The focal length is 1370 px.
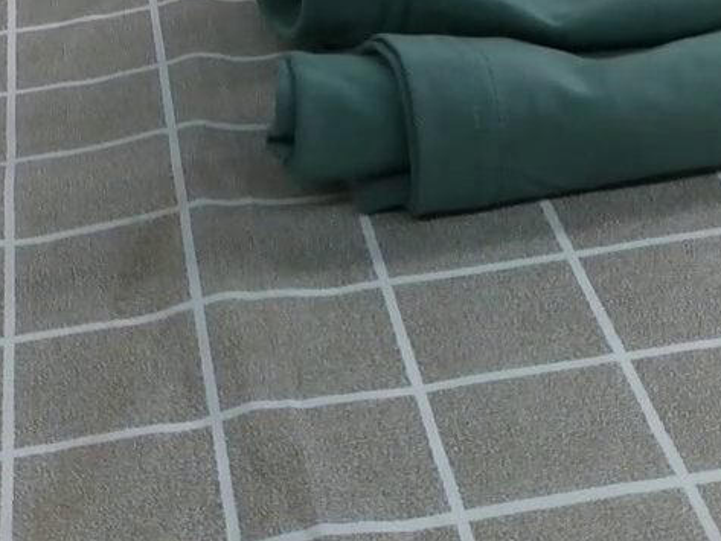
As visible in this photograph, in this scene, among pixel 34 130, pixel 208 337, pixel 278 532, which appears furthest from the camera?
pixel 34 130

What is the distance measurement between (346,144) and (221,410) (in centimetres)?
7.8

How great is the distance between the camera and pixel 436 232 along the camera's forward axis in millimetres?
360

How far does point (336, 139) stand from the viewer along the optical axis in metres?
0.346

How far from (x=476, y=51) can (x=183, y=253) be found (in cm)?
9.1

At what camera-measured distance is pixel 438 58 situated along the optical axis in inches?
13.59

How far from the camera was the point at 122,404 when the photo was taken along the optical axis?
0.315 metres

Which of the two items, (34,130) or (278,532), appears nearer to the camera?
(278,532)

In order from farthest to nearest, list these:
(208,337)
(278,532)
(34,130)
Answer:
(34,130)
(208,337)
(278,532)

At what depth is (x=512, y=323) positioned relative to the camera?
0.330 meters

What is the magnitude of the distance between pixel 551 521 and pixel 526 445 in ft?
0.071

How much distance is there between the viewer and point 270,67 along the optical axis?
1.398ft

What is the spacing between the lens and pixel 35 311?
1.123ft

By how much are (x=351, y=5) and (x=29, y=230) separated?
0.354 ft

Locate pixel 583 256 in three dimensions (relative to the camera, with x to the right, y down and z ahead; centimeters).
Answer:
(5.6, -0.3, 35.0)

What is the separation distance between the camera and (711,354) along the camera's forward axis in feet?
1.050

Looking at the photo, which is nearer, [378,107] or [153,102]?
[378,107]

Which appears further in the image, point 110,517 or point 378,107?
point 378,107

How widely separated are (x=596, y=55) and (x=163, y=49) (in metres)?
0.140

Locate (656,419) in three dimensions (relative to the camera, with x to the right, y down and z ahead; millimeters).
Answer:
(65, 33, 304)

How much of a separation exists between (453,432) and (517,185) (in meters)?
0.082

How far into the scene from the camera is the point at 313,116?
343mm

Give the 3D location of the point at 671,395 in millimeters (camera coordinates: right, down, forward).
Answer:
(69, 28, 310)
